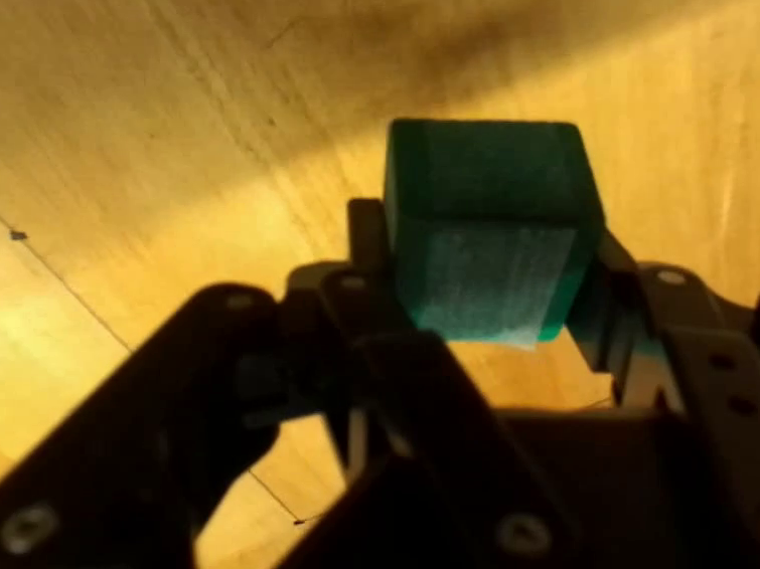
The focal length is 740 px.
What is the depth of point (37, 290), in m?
0.270
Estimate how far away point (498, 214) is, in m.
0.135
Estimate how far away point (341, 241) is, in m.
0.282
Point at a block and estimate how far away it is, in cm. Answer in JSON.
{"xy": [494, 177], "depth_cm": 14.2}
